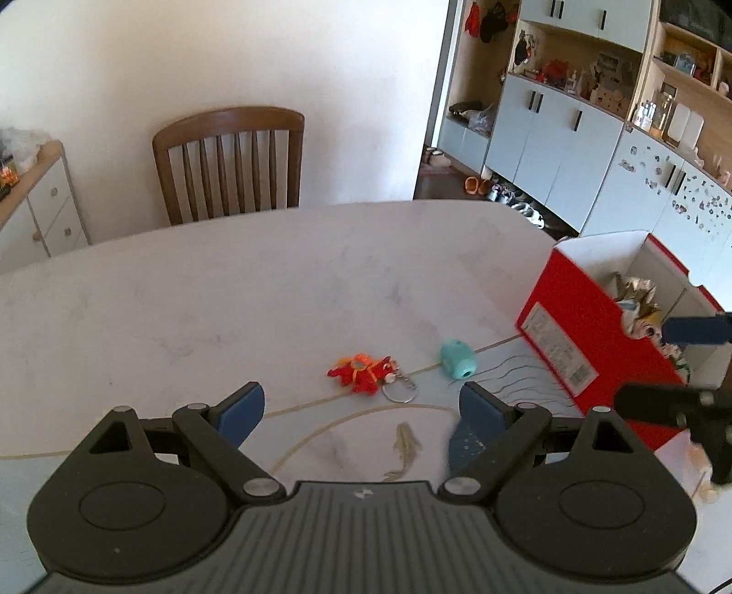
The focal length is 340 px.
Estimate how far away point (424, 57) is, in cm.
94.9
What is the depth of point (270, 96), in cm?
87.1
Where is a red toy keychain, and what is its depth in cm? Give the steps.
Pixel: (359, 370)
Edges: (331, 369), (387, 376)
Size in pixels = √((387 − 331)² + (376 − 369)²) = 56 px
Real size ≈ 4.7 cm
Depth = focal length × real size ÷ size in pixels = 340 × 4.7 ÷ 56 = 28.5 cm
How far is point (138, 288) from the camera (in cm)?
32.4
